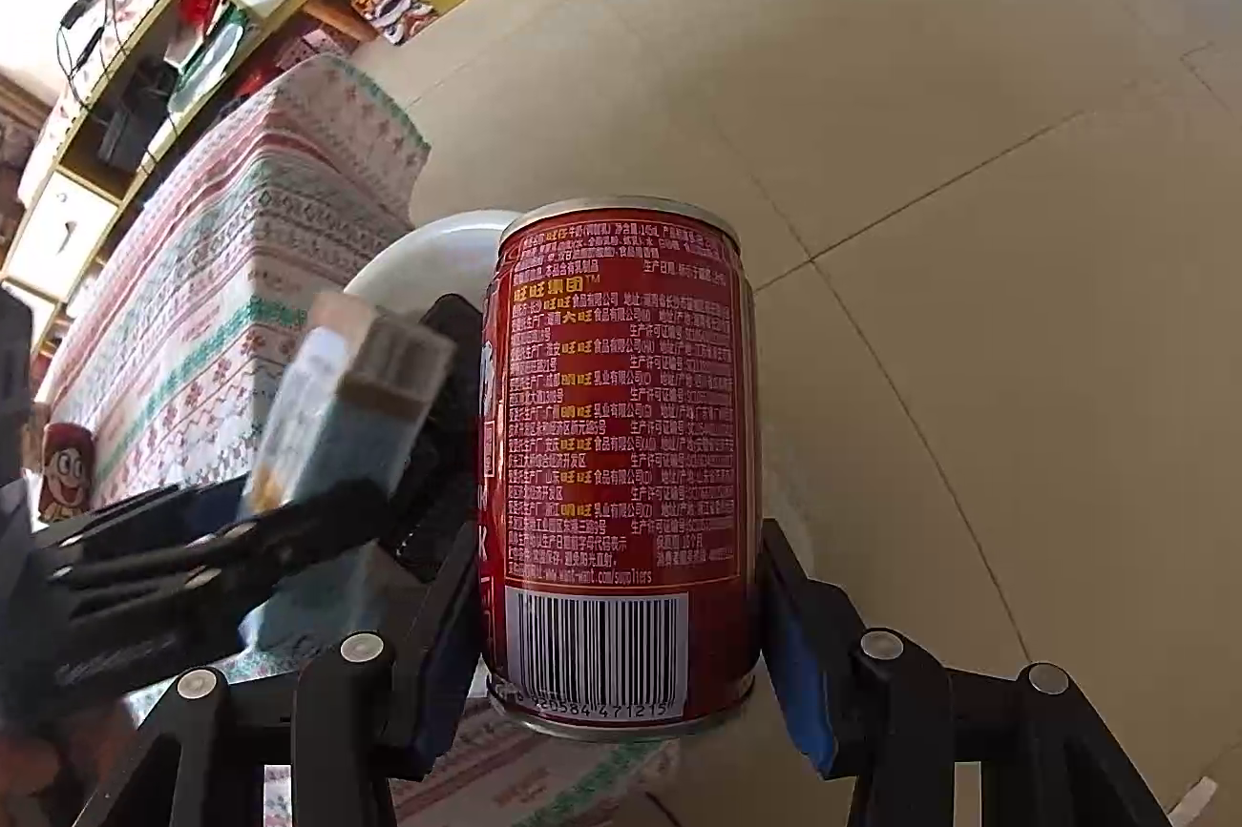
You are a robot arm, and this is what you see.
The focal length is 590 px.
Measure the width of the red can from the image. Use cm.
approx. 4.6 centimetres
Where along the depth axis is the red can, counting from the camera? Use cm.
approx. 8.5 centimetres
